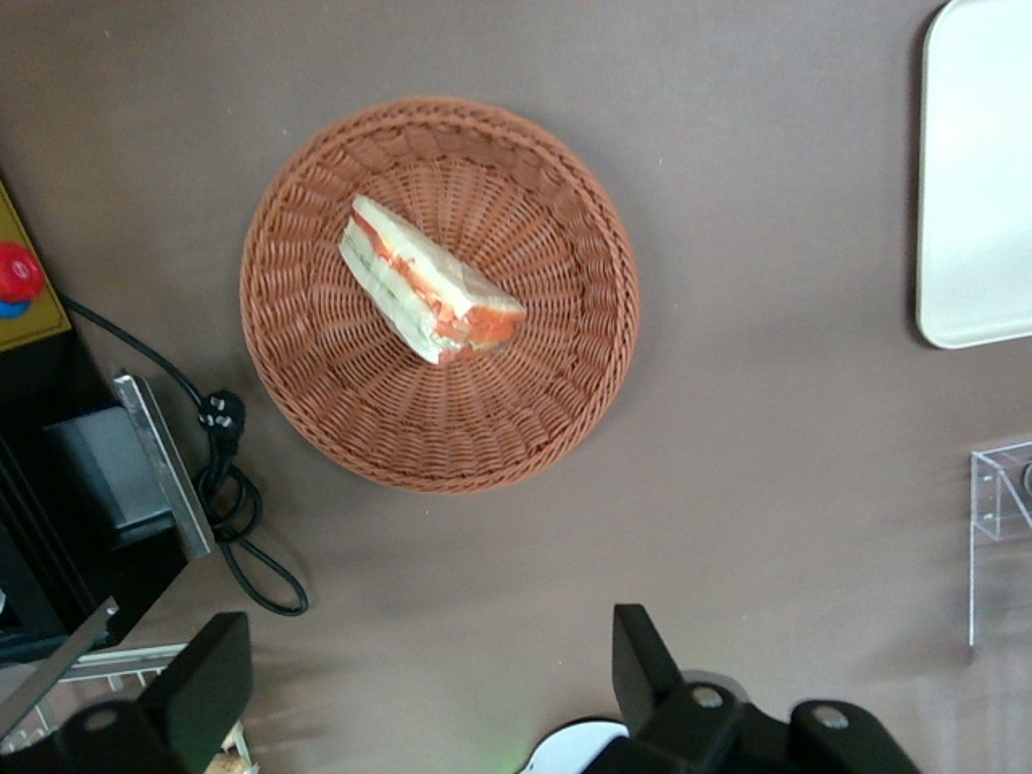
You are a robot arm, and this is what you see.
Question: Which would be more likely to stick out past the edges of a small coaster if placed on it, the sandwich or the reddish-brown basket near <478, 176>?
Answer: the reddish-brown basket

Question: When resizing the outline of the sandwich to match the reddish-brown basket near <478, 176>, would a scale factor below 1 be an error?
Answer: yes

